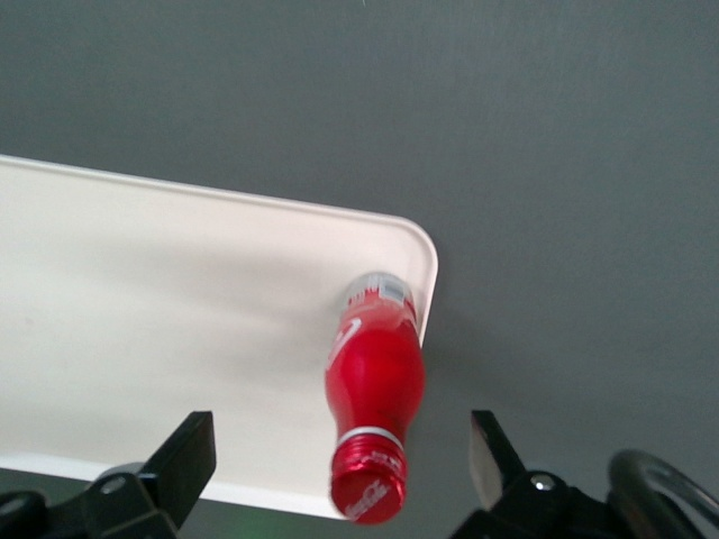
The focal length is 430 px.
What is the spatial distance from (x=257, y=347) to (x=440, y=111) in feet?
0.710

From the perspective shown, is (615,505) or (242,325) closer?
(615,505)

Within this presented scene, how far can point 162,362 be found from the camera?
1.110ft

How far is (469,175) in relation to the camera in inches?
11.68

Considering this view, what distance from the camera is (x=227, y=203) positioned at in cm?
30.4

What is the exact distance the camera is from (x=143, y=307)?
32.6cm

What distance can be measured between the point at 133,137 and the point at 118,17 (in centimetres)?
7.4

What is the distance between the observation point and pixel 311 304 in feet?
1.058

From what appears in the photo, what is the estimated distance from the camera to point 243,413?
1.146 feet

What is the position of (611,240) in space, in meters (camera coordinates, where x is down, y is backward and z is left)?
(-0.021, -0.307, -0.176)

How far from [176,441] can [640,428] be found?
36.9 cm

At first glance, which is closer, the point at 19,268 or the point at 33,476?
the point at 19,268

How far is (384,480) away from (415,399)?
5.7 cm

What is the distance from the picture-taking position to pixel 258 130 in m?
0.291

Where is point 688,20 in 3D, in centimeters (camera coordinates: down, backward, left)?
(-15.5, -26.7, -20.1)

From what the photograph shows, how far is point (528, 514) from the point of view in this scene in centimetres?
8.4

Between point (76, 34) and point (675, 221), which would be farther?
point (675, 221)

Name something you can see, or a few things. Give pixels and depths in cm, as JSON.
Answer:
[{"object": "bottle", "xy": [373, 387], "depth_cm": 19.2}]
